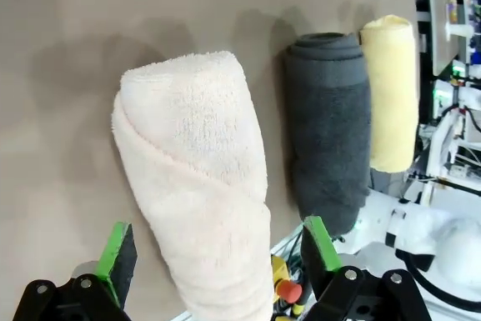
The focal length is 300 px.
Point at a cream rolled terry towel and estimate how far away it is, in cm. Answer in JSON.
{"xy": [198, 197], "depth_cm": 15.6}
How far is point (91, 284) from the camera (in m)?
0.09
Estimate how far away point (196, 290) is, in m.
0.18
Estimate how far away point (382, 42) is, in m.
0.32
